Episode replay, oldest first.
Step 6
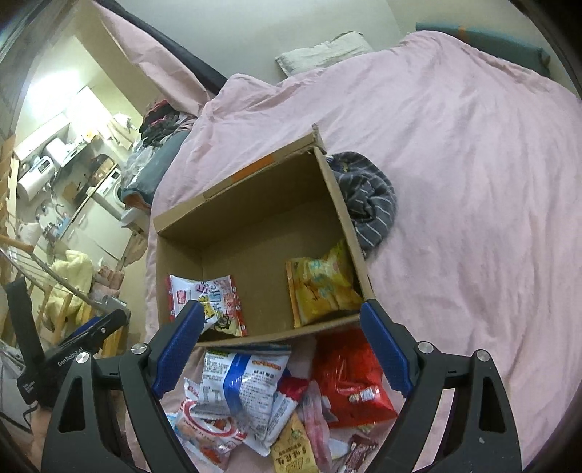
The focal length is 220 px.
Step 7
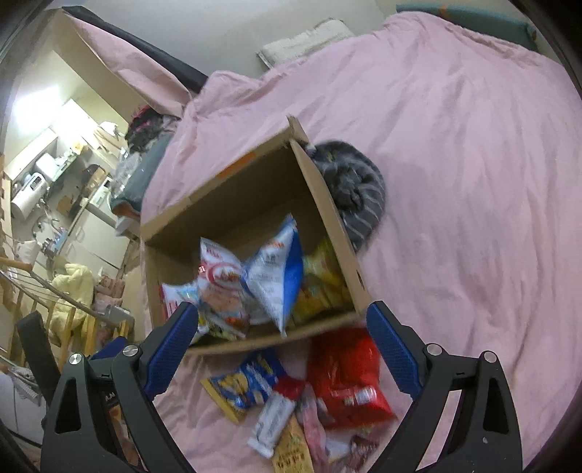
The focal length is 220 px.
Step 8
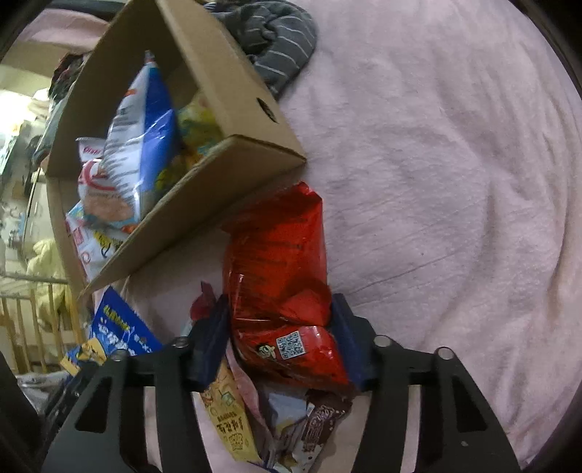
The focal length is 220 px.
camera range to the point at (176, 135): 11.5 centimetres
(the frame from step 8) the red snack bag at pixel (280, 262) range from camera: 8.6 centimetres
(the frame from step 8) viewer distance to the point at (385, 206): 11.2 centimetres
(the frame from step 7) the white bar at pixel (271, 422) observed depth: 17.9 centimetres
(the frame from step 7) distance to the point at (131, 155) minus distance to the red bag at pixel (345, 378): 62.2 centimetres
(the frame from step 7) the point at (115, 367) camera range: 5.4 centimetres
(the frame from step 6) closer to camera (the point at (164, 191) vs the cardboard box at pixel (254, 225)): the cardboard box at pixel (254, 225)
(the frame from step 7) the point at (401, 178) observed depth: 28.0 centimetres
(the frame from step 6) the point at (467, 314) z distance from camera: 17.0 centimetres
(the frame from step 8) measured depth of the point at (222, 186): 10.1 centimetres
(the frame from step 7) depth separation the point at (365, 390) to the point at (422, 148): 12.4 centimetres
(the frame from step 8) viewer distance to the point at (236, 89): 8.1 centimetres
